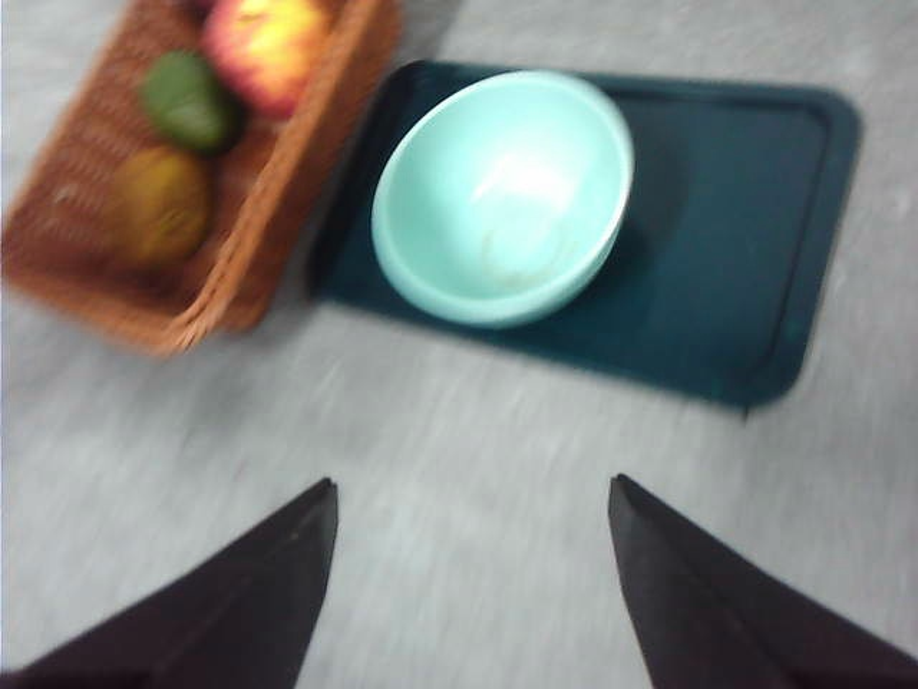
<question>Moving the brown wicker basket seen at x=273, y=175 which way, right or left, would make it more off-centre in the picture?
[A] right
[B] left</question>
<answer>[B]</answer>
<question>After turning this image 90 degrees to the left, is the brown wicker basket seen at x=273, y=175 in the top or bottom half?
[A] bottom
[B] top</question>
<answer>[A]</answer>
